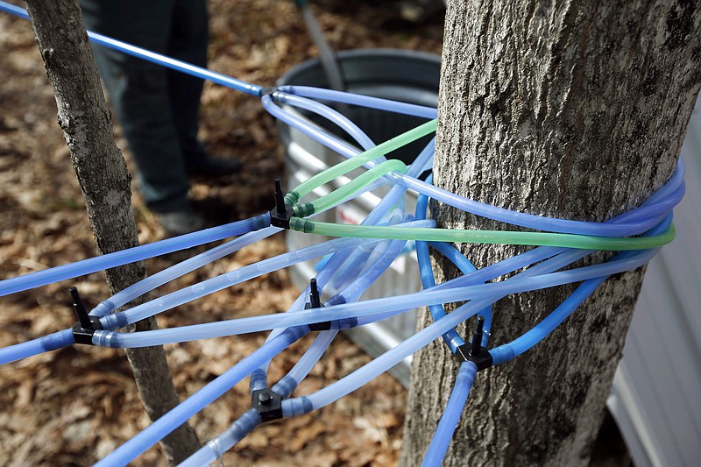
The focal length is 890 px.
### I'd like the distance from the camera to the green plastic tubing at 485,236. Give it in inches. Just the number.
26.4

### How far should the jaws open to grab the blue plastic tubing at 382,306, in inches? Just the number.
0.4

### Camera-to-blue plastic tubing at 382,306 range, in inches? Just the number.
26.3

### Can you measure the green plastic tubing at 485,236 to the black plastic connector at 83,321, in inches? Just the number.
11.9

